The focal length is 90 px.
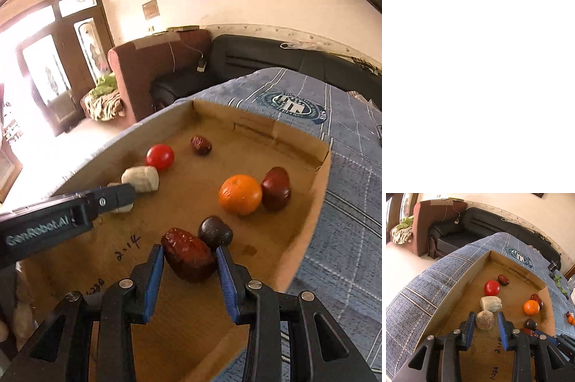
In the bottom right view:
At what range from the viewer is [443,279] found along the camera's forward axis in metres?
0.16

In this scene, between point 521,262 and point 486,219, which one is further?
point 486,219

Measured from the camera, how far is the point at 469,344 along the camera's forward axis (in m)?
0.07

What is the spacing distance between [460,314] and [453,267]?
4.12 inches

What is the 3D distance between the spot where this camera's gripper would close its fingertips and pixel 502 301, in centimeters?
5.5

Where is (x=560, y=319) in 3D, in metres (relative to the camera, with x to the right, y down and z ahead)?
(0.289, 0.114, 0.210)

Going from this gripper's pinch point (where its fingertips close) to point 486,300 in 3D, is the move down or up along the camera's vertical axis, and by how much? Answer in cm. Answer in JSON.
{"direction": "up", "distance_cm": 2.0}

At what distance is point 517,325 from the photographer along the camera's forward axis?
14.6cm

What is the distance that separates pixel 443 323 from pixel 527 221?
5.453 feet

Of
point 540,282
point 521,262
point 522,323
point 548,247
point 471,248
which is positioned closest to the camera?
point 522,323

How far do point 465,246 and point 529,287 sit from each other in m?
0.24

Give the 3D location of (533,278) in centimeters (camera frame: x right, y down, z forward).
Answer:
(15.6, -2.9, 22.8)

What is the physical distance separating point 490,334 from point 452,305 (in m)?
0.07

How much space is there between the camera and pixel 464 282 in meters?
0.15

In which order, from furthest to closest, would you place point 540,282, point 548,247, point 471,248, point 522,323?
1. point 548,247
2. point 471,248
3. point 540,282
4. point 522,323

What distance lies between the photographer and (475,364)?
8.7cm

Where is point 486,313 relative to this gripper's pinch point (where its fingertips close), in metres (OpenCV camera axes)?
(-0.001, -0.006, -0.016)

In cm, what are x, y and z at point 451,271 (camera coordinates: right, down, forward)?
(-6.0, -3.2, 17.6)

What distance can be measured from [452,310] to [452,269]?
9.2 centimetres

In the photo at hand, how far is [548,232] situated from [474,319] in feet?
5.59

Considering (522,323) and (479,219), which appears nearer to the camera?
(522,323)

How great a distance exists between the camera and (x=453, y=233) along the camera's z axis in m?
1.08

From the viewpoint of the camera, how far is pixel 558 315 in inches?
8.62

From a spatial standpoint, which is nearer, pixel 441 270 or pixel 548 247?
pixel 441 270

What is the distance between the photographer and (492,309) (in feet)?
0.43

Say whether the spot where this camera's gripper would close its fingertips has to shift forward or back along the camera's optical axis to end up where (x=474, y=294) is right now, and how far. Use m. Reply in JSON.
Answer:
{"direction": "forward", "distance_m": 0.033}

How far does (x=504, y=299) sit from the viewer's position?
0.576 ft
